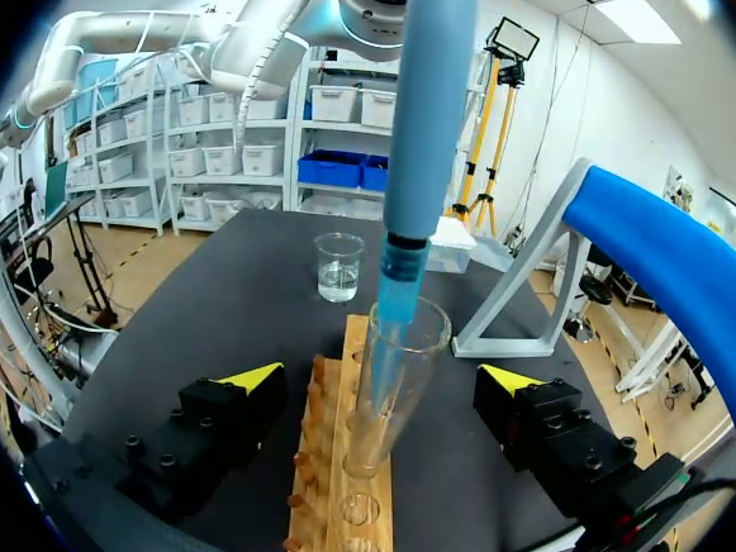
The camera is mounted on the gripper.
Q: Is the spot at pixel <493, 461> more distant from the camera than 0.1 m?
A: Yes.
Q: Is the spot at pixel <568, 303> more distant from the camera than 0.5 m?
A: No.
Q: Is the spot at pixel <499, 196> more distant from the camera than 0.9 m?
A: Yes.
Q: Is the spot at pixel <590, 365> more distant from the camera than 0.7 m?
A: Yes.
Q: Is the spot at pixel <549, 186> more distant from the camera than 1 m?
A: Yes.
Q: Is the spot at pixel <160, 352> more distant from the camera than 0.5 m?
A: No.
